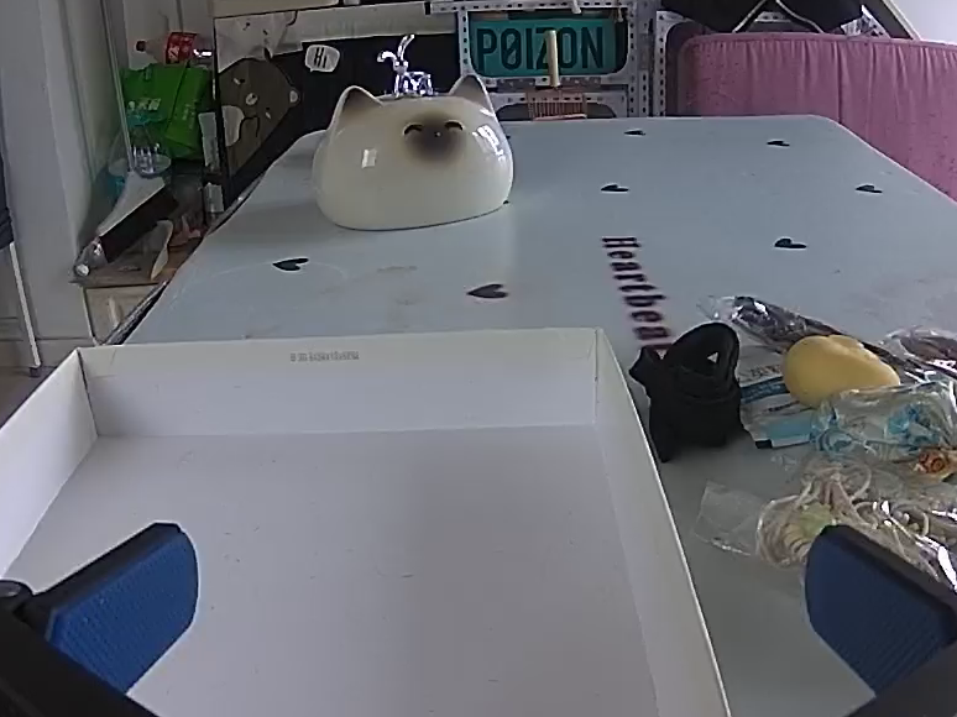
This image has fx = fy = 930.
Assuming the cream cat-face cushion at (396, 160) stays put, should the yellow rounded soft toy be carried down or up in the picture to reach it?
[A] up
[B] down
A
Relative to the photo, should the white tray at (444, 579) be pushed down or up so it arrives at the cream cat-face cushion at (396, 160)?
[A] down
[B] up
B
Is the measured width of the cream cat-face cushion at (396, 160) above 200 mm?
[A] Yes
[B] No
B
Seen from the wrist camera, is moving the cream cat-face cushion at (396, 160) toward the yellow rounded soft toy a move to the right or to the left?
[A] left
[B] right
B
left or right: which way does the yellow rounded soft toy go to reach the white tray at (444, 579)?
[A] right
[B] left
B
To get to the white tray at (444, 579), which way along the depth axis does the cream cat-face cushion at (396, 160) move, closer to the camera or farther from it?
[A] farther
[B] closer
B
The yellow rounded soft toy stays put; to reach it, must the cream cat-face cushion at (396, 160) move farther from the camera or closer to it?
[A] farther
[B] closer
B
